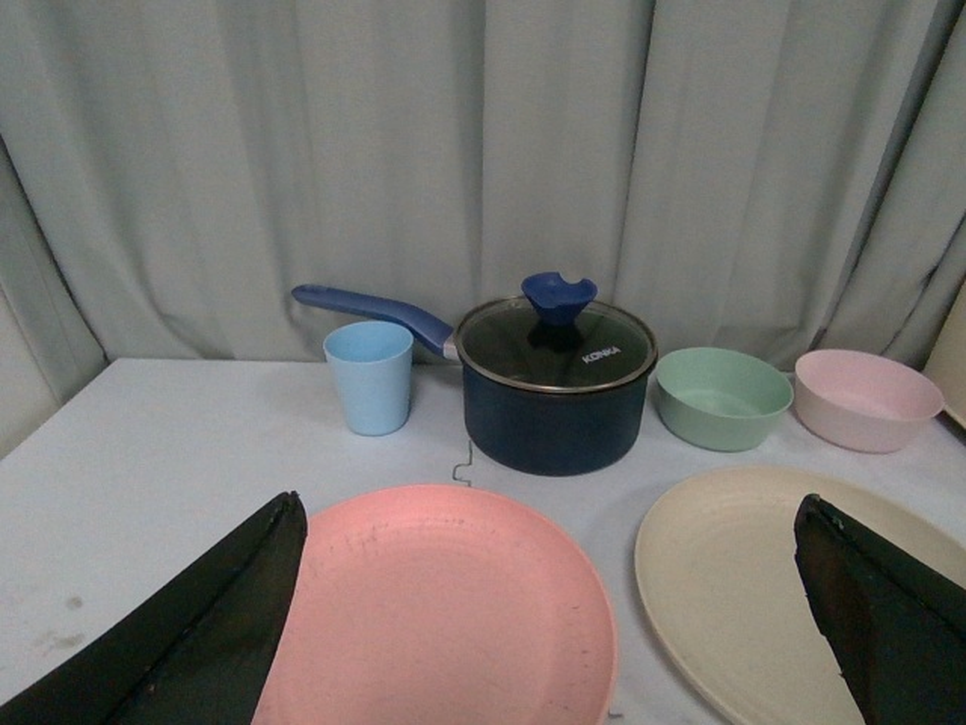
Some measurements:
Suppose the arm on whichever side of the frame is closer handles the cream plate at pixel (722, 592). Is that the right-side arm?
yes
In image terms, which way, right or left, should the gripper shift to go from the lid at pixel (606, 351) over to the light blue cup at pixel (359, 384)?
left
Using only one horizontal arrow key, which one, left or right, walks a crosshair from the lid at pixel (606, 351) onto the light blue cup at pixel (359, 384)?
left
